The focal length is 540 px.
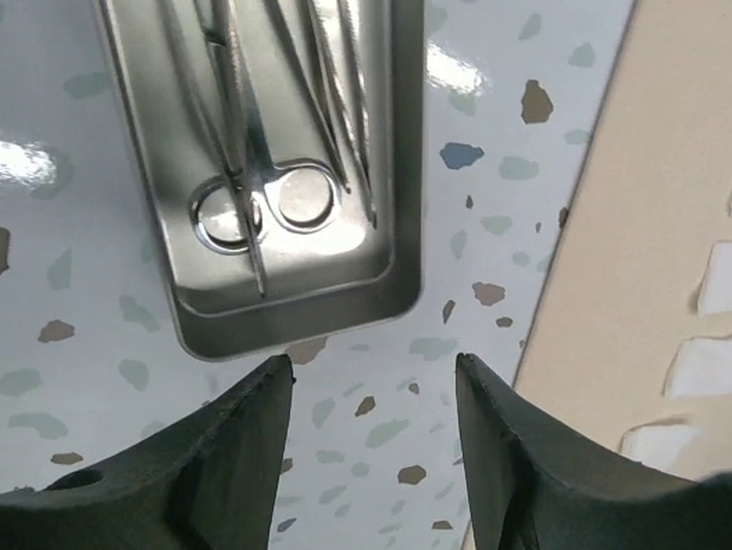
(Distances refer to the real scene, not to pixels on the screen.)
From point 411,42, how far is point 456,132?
4.6cm

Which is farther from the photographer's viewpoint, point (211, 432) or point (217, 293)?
point (217, 293)

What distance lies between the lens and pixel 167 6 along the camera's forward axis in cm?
16.0

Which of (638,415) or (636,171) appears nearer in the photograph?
(636,171)

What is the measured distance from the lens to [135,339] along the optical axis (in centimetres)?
20.5

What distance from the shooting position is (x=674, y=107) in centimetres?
24.0

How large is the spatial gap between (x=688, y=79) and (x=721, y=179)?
6.8 cm

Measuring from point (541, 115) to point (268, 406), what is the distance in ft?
0.549

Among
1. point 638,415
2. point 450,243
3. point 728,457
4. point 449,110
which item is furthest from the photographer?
point 728,457

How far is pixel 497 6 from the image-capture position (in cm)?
19.3

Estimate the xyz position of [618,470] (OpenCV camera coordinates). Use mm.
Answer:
(34, 26, 71)

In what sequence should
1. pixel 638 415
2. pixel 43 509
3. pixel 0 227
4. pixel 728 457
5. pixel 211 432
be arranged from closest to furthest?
1. pixel 43 509
2. pixel 211 432
3. pixel 0 227
4. pixel 638 415
5. pixel 728 457

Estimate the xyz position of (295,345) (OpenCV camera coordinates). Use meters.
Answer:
(-0.029, 0.029, 0.231)

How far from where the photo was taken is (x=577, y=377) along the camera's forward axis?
30.6 centimetres

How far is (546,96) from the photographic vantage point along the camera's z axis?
0.710 ft

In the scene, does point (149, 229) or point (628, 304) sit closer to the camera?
point (149, 229)

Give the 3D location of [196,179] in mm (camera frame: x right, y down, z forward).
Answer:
(-57, -32, 186)

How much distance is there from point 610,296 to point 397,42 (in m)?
0.181

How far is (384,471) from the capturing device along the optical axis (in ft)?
0.943

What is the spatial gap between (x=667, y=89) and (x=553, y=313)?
11.8 centimetres

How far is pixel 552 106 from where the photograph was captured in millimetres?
220

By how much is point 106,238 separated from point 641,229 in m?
0.243

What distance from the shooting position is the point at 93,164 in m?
0.173
